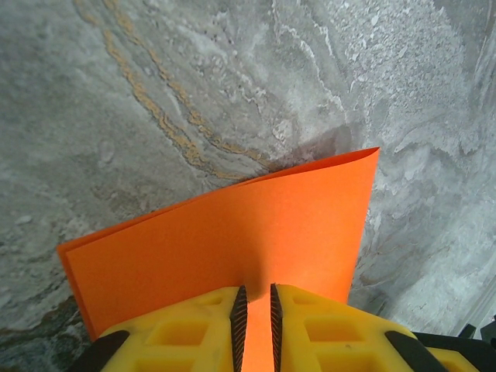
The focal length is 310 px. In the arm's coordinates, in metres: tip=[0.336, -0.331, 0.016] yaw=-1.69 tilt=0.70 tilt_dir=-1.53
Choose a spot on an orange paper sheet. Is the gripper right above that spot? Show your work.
Orange paper sheet: pixel (287, 226)
Where the gripper would land: (251, 296)
Error right in the image ≈ 0.014 m
Error up in the image ≈ 0.021 m
Image right, in the arm's axes = (cos(yaw), sin(yaw)) = (cos(-1.69), sin(-1.69)) = (-0.119, -0.993)
Image up, in the arm's axes = (-sin(yaw), cos(yaw)) = (0.993, -0.119)
Move = error right × image right + error up × image up = 0.014 × (-0.119, -0.993) + 0.021 × (0.993, -0.119) = (0.019, -0.016) m
New position = tip + move = (0.336, -0.331) + (0.019, -0.016) = (0.355, -0.347) m
Length of the move = √(0.019² + (-0.016)²) = 0.025 m
Lined up (within 0.02 m)? 0.025 ≥ 0.02, so no
